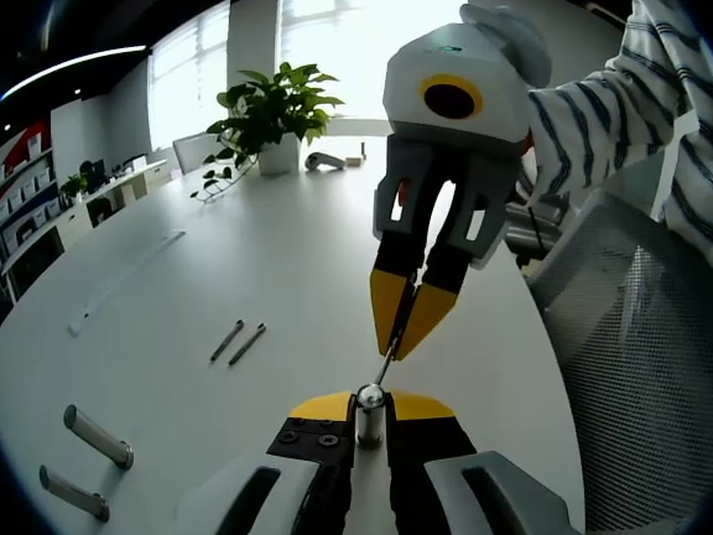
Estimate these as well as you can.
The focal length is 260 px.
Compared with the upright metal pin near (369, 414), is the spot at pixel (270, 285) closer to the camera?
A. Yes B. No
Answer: B
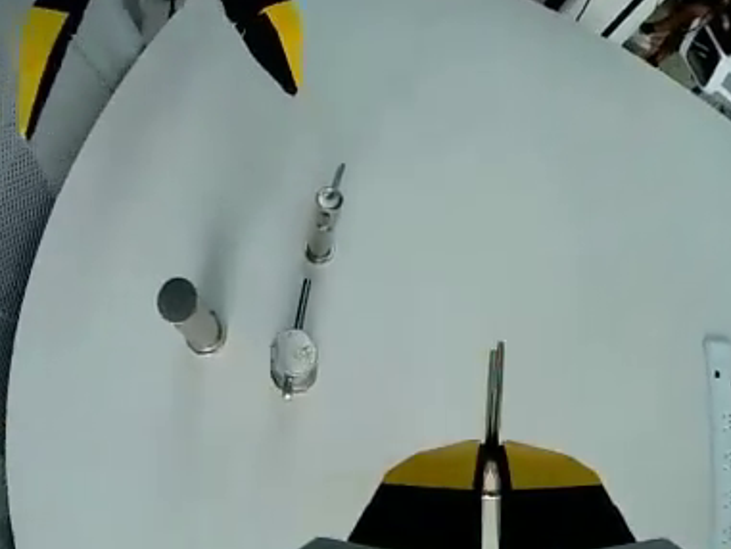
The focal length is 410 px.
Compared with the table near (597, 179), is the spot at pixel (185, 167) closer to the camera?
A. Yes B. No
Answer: A
